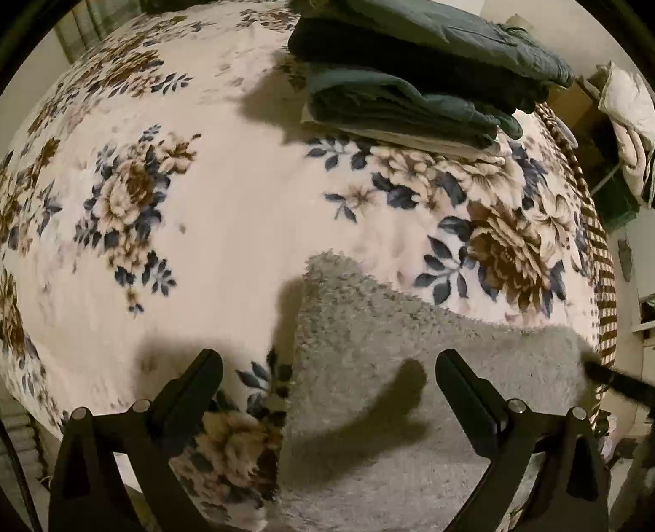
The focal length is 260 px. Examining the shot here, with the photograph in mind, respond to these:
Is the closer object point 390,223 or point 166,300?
point 166,300

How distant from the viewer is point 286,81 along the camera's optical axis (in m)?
0.300

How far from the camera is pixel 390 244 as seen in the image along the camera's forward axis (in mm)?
236

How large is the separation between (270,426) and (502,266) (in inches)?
11.30

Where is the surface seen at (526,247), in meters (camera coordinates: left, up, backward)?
(-0.252, 0.025, -0.255)

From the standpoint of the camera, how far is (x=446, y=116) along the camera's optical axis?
0.223m

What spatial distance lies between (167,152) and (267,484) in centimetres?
37.3

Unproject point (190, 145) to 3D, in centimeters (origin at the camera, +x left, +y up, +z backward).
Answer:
(16.2, 14.4, -25.1)

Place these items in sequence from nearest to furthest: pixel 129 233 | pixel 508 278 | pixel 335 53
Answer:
pixel 335 53
pixel 129 233
pixel 508 278

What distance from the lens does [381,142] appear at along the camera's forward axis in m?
0.274

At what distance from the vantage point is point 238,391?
7.37 inches

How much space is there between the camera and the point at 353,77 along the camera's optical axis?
190 millimetres

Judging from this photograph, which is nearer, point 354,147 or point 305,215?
point 305,215

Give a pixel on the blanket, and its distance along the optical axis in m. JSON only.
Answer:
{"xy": [224, 224], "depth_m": 0.226}

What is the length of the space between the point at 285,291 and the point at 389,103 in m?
0.211

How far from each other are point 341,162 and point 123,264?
9.92 inches

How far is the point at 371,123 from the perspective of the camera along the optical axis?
24.6cm

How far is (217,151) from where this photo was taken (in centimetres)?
25.0
